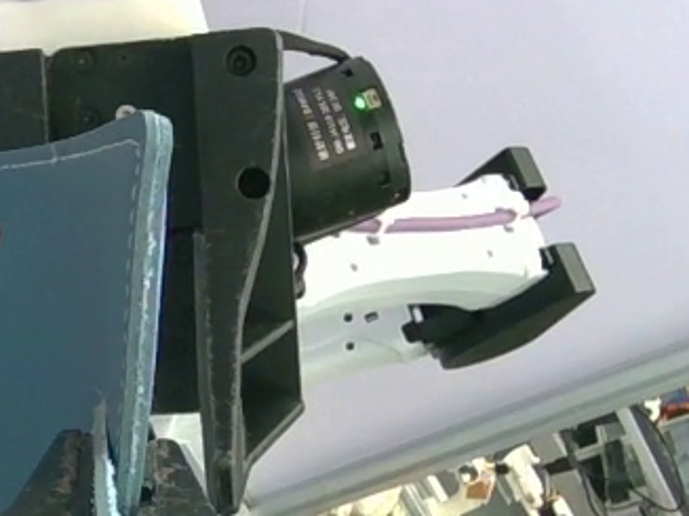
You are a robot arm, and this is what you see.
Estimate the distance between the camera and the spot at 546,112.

0.842 m

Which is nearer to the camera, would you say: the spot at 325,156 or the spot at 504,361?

the spot at 325,156

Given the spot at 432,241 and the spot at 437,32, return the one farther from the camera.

the spot at 437,32

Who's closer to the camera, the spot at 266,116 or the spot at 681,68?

the spot at 266,116

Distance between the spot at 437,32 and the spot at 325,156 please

0.543 m

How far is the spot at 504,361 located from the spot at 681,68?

0.289 m

